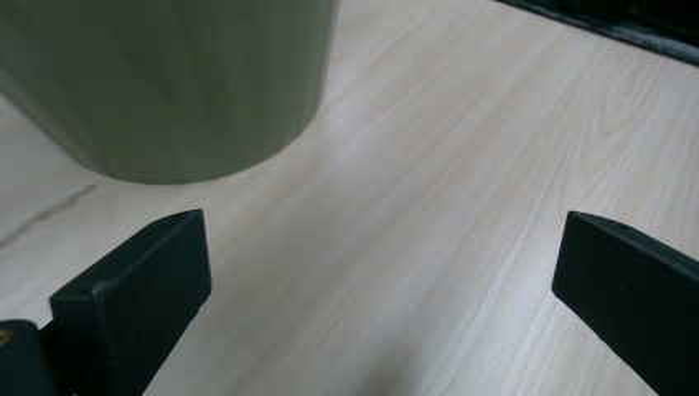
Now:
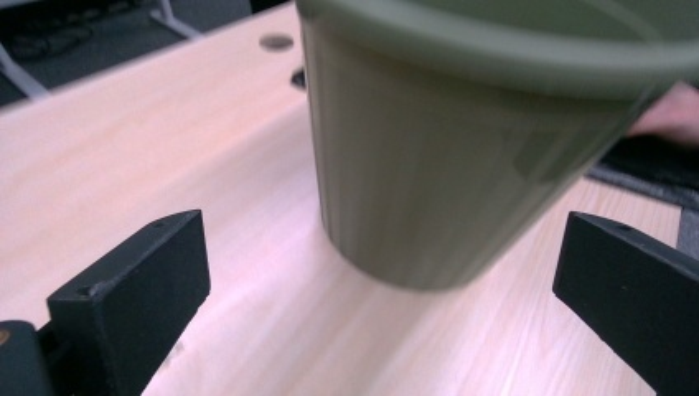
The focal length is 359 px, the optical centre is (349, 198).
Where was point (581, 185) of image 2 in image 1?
[615, 52]
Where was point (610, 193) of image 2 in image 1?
[654, 60]
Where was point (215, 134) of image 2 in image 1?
out of view
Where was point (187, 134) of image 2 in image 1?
out of view
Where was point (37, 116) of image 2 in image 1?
out of view
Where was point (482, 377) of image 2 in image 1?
[484, 240]
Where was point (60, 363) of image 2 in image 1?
on the gripper
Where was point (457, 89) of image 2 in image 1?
out of view
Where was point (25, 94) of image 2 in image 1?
out of view
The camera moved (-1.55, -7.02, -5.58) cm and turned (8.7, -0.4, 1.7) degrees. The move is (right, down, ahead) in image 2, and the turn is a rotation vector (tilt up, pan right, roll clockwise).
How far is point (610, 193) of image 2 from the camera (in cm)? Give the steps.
Same point in image 1: (654, 60)
Lens distortion: small
Corrected for the turn = (654, 60) rotated by (-8.7, 0.4, -1.7) degrees = (641, 110)
Parallax in y = 110 - 193 = -83 px
Pixels from centre = 110 - 198 = -88 px
Depth = (focal length × move down - pixels from centre × move ahead) / parallax = (359 × (-7.02) - (-88) × (-5.58)) / (-83) = (-2520.18 - 491.04) / (-83) = -3011.22 / (-83) = 36.3 cm
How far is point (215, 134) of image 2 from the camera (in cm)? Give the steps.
Same point in image 1: out of view, so can't triangulate
Depth by eye ≈ 37.0 cm
